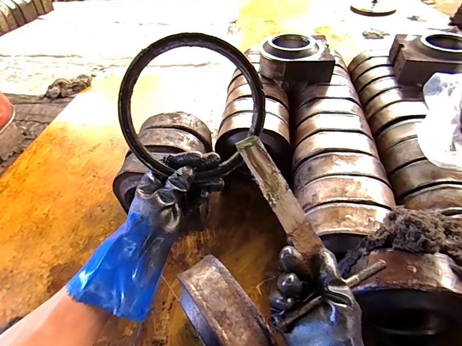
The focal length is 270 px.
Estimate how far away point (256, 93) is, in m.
0.371
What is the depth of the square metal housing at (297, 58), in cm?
123.4
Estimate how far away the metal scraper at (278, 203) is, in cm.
37.1
